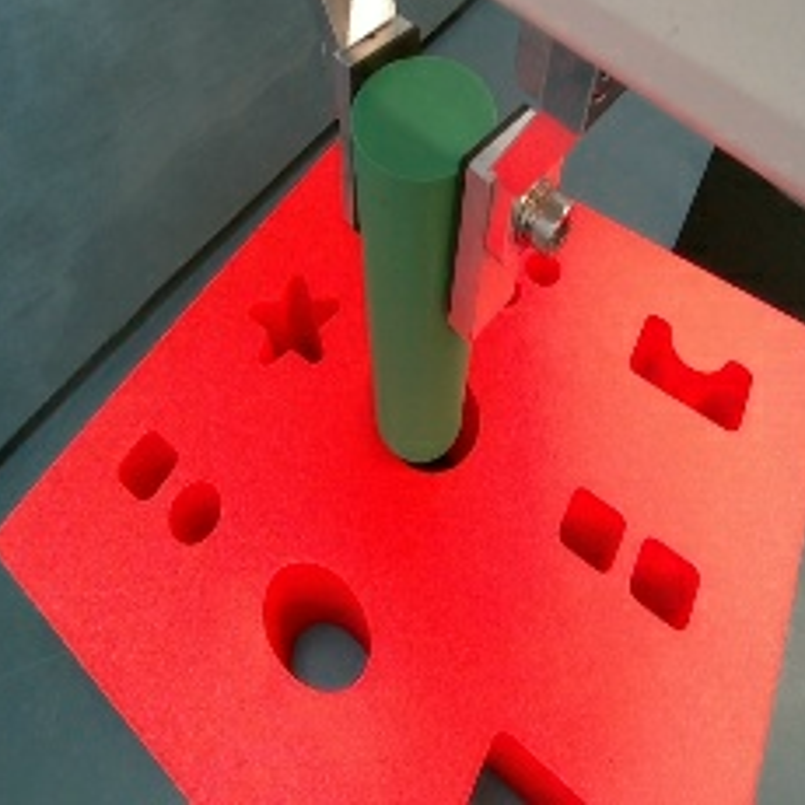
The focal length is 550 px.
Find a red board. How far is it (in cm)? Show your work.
Position in the image: (593, 603)
Edge pixels: (79, 439), (793, 581)
Size in pixels = sqrt((793 - 79)^2 + (581 - 439)^2) = 728 px
Real size: about 24.9 cm
Depth = focal length * real size / size in pixels = 550 * 24.9 / 728 = 18.8 cm
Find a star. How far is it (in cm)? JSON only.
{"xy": [295, 323], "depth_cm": 24.8}
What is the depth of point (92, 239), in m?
0.277
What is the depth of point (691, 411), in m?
0.202
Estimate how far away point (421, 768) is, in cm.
15.3
